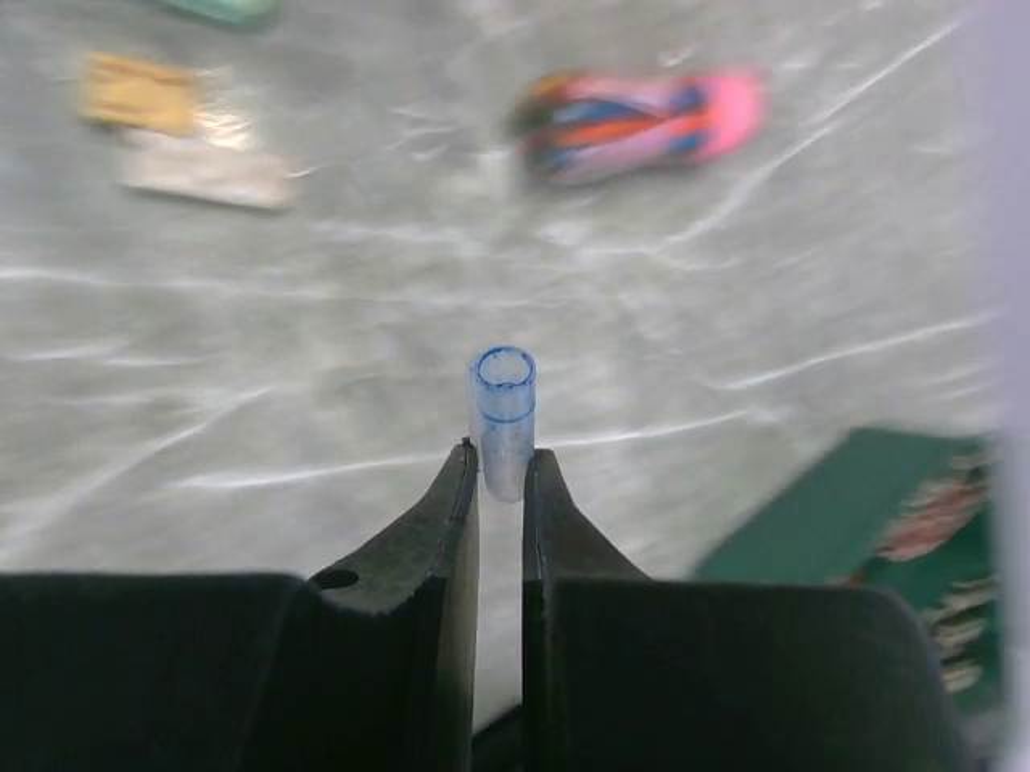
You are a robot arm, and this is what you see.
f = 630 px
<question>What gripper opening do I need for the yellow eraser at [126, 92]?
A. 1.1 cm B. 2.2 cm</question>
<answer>B. 2.2 cm</answer>
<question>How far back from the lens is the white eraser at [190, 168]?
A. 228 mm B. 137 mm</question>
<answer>A. 228 mm</answer>
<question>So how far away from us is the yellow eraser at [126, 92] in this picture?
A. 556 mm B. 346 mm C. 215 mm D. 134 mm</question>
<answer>C. 215 mm</answer>
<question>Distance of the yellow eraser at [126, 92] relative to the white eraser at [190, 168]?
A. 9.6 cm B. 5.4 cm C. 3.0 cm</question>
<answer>C. 3.0 cm</answer>
